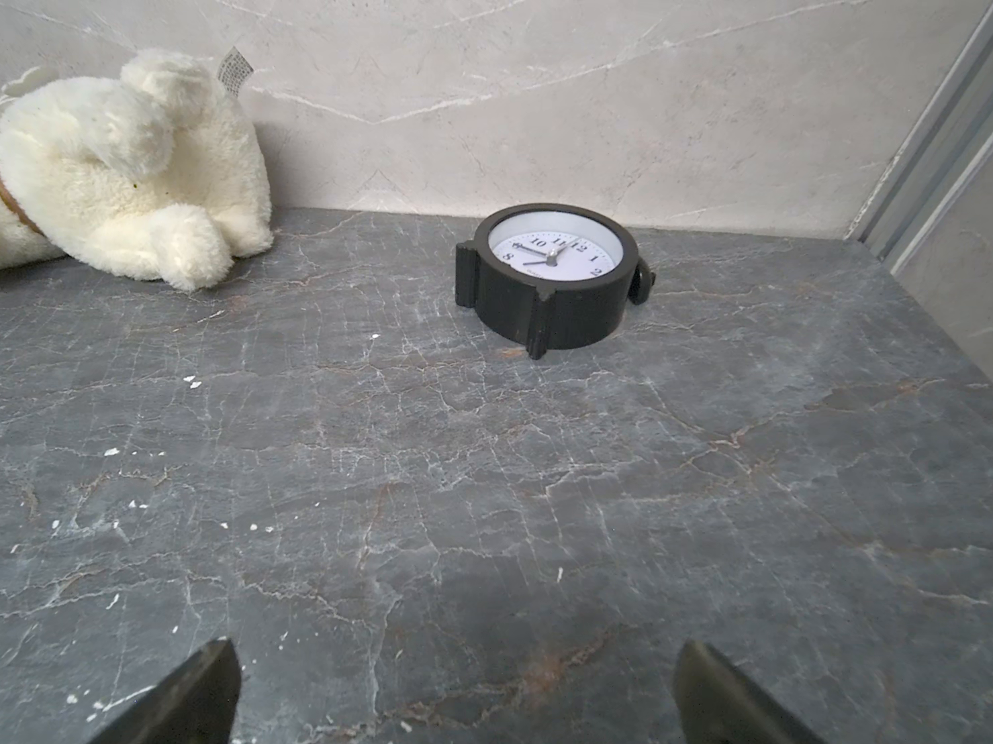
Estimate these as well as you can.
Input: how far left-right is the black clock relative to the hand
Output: Right by 5.3 cm.
